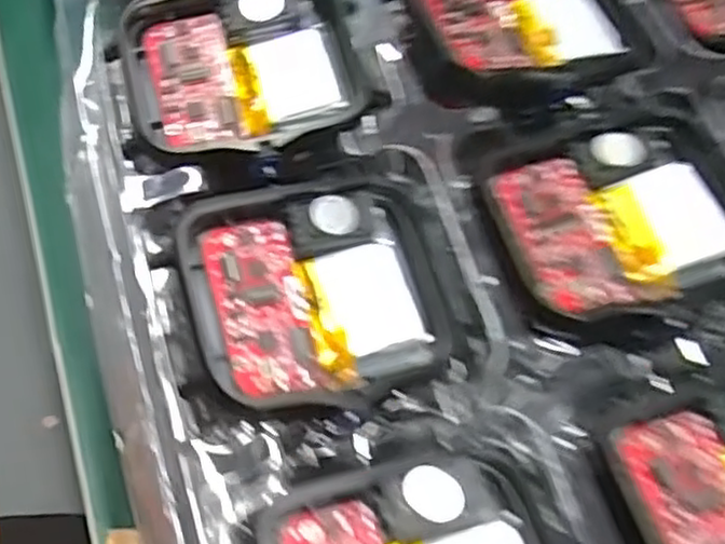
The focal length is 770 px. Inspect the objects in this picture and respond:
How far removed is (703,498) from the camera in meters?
0.123

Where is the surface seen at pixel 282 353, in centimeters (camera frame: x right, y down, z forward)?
(-1.3, 1.3, 12.2)

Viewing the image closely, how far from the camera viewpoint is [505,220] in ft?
0.475

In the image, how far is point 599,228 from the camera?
14.5 cm

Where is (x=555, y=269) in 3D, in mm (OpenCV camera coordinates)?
(32, 0, 139)

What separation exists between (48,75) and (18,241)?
3.008 feet

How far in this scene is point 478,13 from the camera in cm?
16.1

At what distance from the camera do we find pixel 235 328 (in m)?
0.121

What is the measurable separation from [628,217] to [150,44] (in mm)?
93

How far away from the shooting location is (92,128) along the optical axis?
0.135 metres

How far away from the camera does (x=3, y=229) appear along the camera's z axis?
1175 millimetres

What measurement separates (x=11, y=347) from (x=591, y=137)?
1.284 m

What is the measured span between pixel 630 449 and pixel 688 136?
0.205ft

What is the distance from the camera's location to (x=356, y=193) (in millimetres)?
136

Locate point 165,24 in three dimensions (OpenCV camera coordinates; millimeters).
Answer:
(-38, -47, 149)

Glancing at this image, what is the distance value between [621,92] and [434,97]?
0.119 ft

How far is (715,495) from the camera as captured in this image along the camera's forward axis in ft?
0.404

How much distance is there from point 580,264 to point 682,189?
0.080 ft
